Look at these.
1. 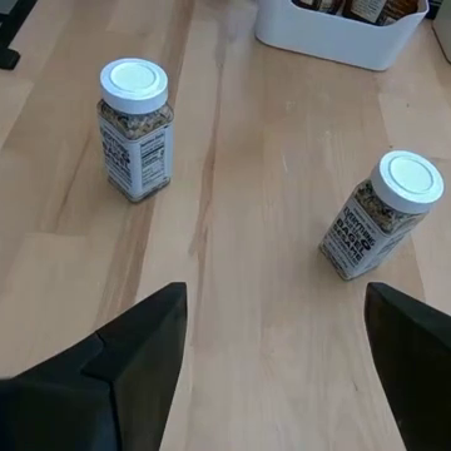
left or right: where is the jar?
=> Left
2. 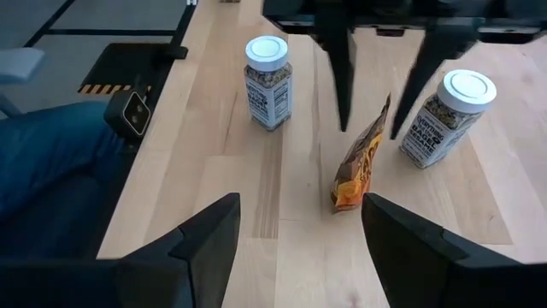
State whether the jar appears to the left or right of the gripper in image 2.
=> Right
